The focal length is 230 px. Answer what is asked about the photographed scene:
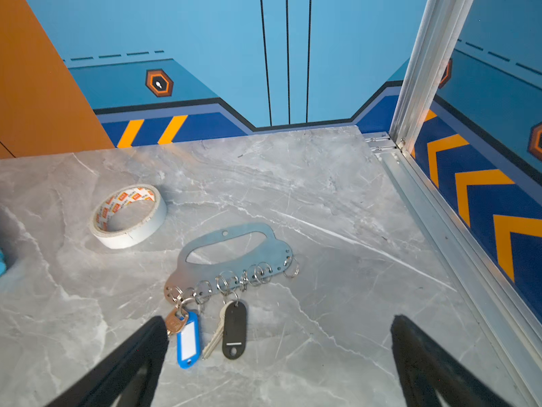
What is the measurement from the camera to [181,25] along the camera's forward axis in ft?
1.13

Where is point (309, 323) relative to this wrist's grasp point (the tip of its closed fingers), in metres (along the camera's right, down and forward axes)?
(0.038, 0.065, 0.137)

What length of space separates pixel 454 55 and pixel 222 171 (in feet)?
1.34

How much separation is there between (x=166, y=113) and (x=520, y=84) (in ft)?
1.72

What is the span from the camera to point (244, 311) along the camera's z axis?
0.24 metres

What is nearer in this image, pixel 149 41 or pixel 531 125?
pixel 531 125

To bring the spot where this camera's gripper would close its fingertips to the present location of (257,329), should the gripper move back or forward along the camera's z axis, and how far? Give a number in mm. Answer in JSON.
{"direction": "forward", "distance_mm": 138}

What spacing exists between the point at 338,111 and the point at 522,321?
15.04 inches

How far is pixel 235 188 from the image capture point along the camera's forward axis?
0.37 meters

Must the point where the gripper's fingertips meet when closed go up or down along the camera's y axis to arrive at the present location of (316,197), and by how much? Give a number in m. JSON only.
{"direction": "up", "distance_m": 0.056}

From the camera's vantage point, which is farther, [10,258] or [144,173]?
[144,173]

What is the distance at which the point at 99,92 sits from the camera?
15.88 inches

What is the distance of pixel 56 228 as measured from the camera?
343mm

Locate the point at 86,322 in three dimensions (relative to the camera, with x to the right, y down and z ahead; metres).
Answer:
(-0.195, 0.118, 0.252)

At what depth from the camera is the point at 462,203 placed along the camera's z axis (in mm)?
347

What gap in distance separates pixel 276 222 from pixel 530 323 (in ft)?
0.96

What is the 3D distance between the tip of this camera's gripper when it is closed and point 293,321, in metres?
0.15

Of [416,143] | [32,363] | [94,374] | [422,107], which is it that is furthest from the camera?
[416,143]

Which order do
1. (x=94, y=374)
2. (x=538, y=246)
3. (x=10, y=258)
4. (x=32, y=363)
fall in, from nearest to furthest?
(x=94, y=374) → (x=32, y=363) → (x=538, y=246) → (x=10, y=258)

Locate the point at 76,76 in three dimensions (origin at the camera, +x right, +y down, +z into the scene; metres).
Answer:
(-0.325, -0.199, 0.385)

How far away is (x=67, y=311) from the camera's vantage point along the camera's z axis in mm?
261

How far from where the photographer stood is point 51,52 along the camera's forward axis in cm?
35.9

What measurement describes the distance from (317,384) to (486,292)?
20.8 cm

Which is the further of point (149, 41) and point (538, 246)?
point (149, 41)

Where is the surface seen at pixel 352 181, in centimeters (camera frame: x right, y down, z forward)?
(13.1, -3.4, 36.1)

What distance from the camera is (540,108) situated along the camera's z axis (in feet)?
0.78

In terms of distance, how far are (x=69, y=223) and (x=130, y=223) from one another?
0.09 metres
